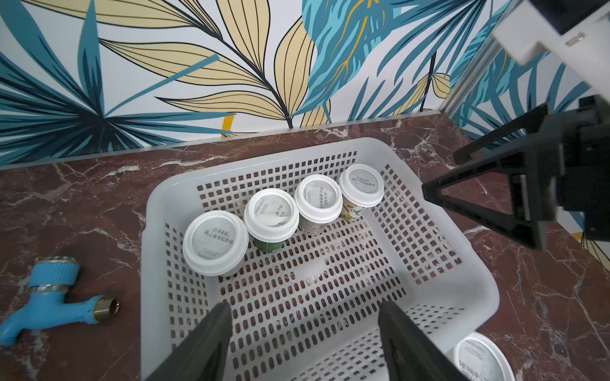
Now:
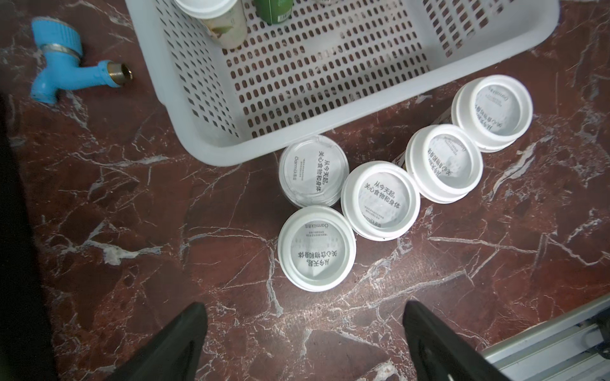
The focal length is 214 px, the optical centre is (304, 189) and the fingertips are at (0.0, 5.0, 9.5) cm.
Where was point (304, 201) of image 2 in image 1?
out of view
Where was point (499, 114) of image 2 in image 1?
[483, 368]
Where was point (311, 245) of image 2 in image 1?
out of view
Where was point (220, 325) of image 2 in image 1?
out of view
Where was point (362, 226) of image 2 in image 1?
out of view
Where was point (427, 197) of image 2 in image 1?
out of view
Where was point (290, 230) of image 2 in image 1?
out of view
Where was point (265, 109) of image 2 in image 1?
[253, 343]
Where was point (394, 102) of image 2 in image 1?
out of view
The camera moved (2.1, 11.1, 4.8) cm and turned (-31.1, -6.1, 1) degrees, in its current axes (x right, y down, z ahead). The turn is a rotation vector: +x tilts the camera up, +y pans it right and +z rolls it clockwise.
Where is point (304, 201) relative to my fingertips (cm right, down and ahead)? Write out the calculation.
Match in image 1: out of view, so can't triangulate
Depth ≈ 21.0 cm
Right of the camera = (x - centre x) × depth / focal length = (304 - 304) × 21.0 / 214 = 0.0 cm
Down from the camera = (y - centre y) × depth / focal length = (201 - 189) × 21.0 / 214 = 1.2 cm
From the fingertips = (right, down, depth) - fingertips = (0.0, 1.2, 21.0) - (0.0, 5.0, 9.5) = (0.0, -3.8, 11.5) cm
If I closed now, would that point be between the fingertips? no
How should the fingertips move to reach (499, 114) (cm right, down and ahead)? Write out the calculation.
Match in image 1: (483, 368)
Lens distortion: small, but non-square pixels can throw off triangulation
Depth ≈ 22.1 cm
Right of the camera ≈ 20.2 cm
Down from the camera ≈ -7.3 cm
From the fingertips = (right, down, depth) - fingertips = (20.2, -7.3, 22.1) - (0.0, 5.0, 9.5) = (20.2, -12.3, 12.6) cm
If I closed now, would that point be between the fingertips? no
